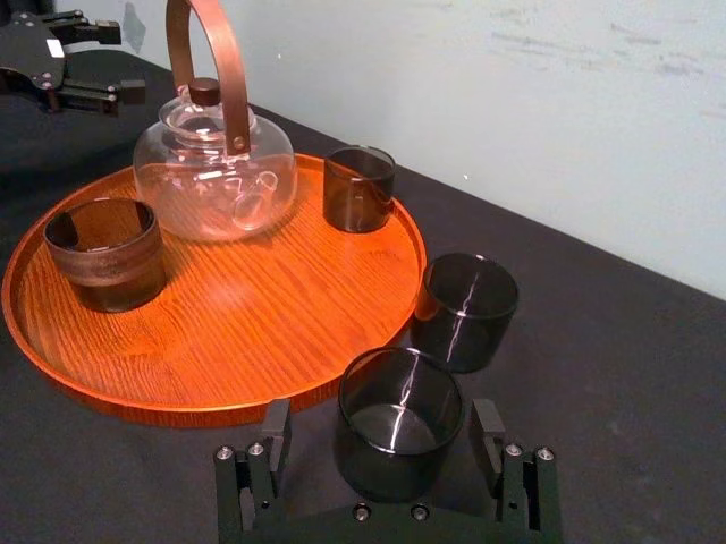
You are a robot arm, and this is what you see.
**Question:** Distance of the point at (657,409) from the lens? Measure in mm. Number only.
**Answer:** 301

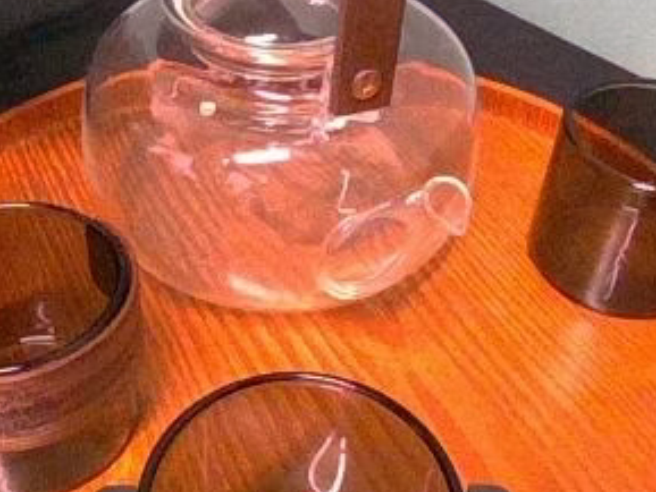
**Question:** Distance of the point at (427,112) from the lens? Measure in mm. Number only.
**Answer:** 290

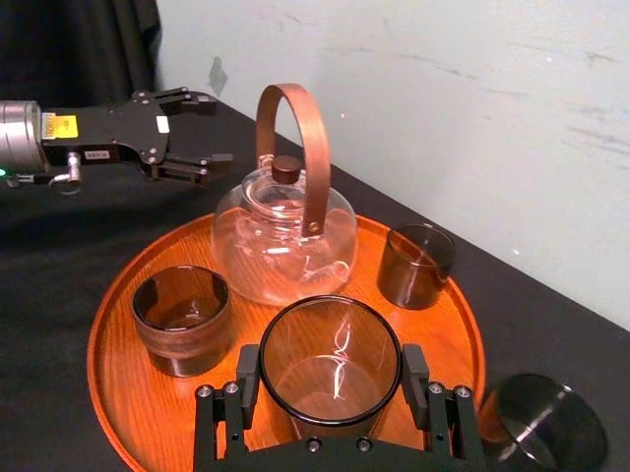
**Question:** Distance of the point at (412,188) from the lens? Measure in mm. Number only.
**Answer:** 518

